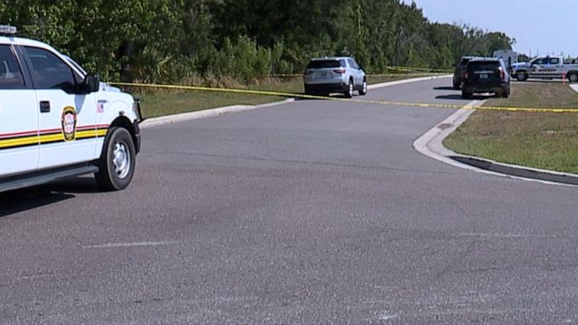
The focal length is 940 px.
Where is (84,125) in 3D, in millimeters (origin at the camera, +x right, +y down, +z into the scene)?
(-2316, -415, 10611)

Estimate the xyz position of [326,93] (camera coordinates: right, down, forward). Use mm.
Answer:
(1463, -2716, 36818)

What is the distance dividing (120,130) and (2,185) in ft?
8.03

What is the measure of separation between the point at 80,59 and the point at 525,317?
77.8ft

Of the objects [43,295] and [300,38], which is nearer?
[43,295]

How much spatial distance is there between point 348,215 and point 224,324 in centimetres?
422

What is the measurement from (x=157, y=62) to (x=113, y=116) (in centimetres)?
2488

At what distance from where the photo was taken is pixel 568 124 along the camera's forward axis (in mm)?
22174

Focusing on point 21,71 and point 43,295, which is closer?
point 43,295

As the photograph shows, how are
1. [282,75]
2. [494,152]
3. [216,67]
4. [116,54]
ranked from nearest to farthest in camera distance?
1. [494,152]
2. [116,54]
3. [216,67]
4. [282,75]

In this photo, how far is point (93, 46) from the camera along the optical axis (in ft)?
94.8

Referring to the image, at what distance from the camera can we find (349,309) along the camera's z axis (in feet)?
20.8

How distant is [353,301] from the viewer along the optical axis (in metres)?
6.52

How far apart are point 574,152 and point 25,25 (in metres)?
15.2

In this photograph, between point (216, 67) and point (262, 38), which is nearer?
point (216, 67)

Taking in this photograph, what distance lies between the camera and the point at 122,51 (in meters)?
35.8

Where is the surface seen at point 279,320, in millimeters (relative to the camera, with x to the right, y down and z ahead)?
(-63, 1008, 6047)

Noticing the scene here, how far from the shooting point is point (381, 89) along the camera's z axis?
47121mm

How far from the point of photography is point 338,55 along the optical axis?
64338 mm

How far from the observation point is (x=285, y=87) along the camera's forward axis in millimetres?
43688

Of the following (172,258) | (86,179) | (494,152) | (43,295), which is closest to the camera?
(43,295)

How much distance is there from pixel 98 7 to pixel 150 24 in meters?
3.97

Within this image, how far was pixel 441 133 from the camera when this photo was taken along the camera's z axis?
20812 millimetres
